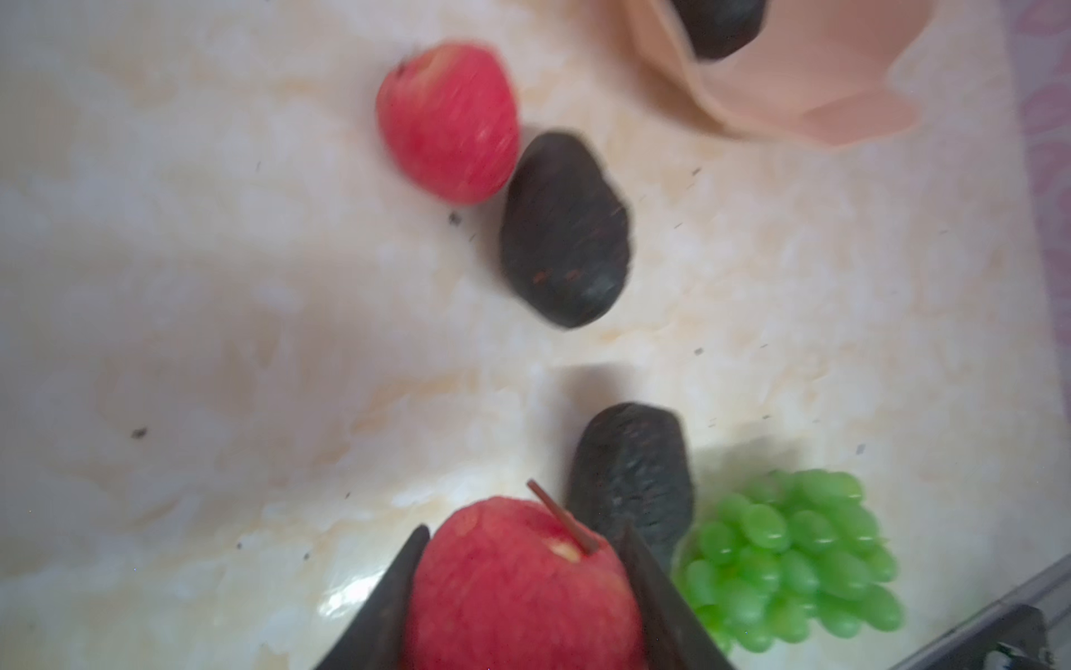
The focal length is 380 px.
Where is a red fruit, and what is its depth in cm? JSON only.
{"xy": [444, 101], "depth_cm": 12.9}
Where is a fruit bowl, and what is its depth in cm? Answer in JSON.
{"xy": [812, 108], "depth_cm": 24.8}
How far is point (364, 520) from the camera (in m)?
0.155
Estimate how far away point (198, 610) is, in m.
0.133
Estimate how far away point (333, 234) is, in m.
0.160
